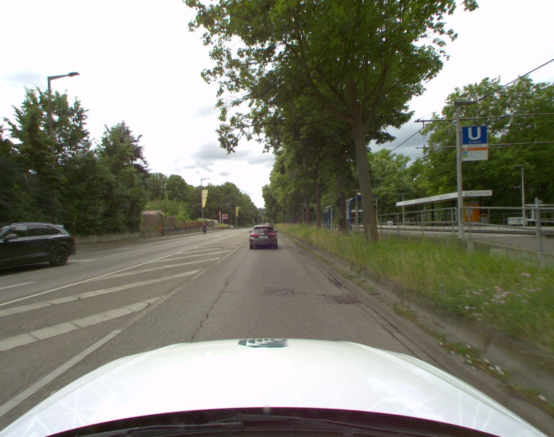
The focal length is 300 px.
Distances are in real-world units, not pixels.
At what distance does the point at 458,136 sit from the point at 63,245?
14506 millimetres

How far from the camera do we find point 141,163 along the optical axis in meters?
33.7

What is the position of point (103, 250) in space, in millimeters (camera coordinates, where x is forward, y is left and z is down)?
(18897, 11320, 2051)

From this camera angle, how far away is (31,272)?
9.54 meters

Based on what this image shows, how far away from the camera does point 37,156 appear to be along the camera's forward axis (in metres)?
18.1

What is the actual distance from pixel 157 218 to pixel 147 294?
33.7m

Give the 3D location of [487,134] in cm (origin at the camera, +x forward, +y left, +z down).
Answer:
(936, -615, -244)

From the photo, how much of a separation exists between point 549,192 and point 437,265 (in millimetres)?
35908

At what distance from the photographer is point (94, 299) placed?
5.82 meters

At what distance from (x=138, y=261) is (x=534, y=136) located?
31222 millimetres

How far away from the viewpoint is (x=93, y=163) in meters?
20.9

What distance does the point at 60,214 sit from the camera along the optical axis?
18.7 m

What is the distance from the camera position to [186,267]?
10209 millimetres

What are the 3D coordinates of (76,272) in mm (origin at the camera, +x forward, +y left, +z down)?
(9537, 6678, 1787)

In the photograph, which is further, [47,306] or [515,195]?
[515,195]

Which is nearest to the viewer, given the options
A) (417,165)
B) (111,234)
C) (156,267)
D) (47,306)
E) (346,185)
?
(47,306)

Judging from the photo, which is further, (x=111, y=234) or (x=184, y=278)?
(x=111, y=234)

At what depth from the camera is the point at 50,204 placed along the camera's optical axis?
17.9m

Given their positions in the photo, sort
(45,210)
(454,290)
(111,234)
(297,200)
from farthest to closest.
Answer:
(297,200) > (111,234) > (45,210) > (454,290)

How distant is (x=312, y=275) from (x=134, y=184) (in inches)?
972

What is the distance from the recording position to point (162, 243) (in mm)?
25202

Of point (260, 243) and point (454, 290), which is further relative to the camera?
point (260, 243)

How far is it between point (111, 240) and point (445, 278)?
27510mm
